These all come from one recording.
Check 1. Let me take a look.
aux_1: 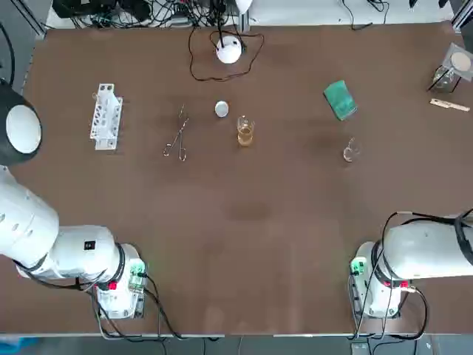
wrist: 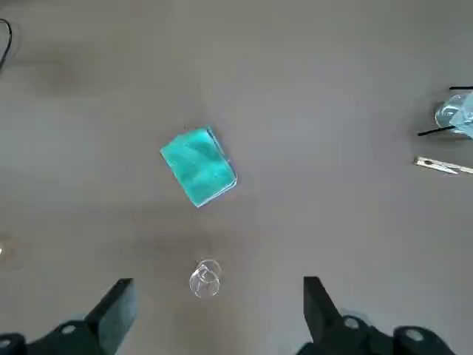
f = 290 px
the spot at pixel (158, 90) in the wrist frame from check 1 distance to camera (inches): 24.0
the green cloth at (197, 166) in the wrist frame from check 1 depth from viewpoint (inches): 23.8
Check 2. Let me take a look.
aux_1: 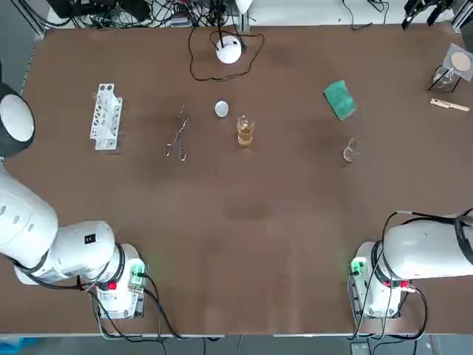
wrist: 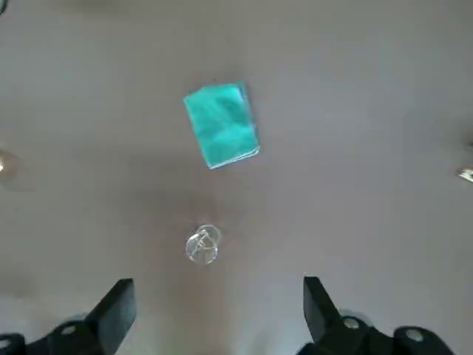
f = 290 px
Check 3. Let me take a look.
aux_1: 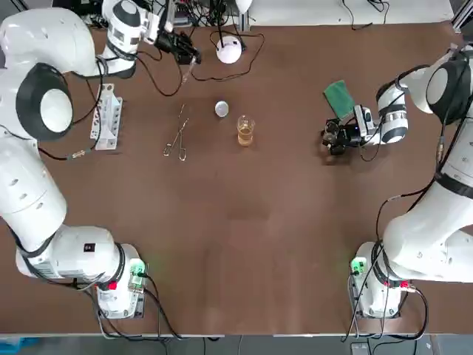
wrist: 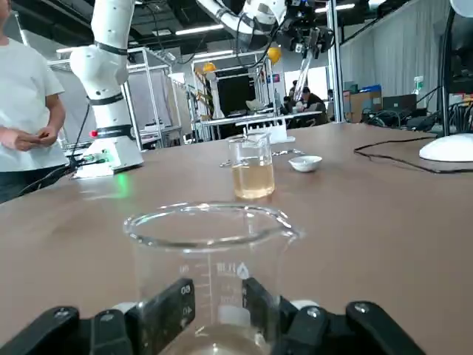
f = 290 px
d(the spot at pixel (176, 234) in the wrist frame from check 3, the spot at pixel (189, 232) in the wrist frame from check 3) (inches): 0.3
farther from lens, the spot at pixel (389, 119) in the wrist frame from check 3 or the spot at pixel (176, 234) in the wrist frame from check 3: spot at pixel (389, 119) in the wrist frame from check 3
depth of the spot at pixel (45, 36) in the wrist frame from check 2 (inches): 22.1
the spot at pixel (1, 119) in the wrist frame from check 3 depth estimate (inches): 44.6
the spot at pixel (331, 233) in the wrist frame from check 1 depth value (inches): 24.6
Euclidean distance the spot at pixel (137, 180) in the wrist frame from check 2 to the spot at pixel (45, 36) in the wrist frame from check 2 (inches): 13.1
